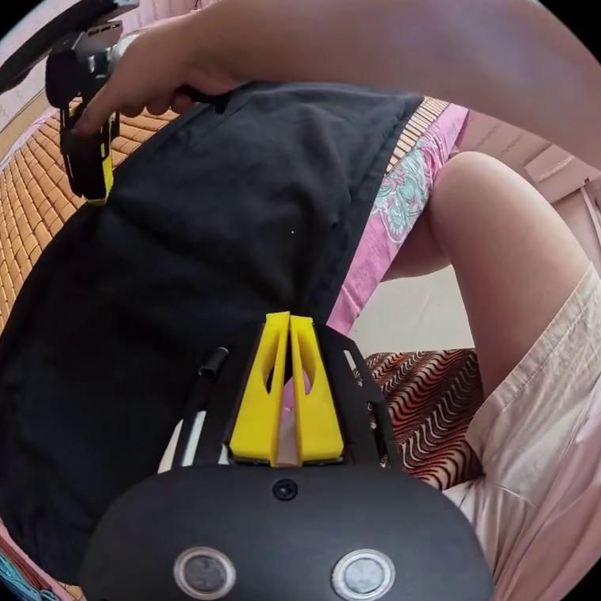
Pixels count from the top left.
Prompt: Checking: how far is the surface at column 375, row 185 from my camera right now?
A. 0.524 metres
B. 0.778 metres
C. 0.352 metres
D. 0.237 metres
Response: D.

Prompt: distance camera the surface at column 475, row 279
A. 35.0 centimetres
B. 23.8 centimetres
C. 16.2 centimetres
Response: B.

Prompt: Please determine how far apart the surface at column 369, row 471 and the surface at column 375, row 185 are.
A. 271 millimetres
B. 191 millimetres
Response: A.

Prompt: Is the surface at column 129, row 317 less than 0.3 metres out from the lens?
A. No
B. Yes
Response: B.

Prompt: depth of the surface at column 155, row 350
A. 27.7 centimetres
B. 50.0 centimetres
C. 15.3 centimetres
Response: C.

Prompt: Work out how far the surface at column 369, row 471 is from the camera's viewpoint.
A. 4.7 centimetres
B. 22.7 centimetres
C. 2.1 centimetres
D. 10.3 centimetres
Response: A.

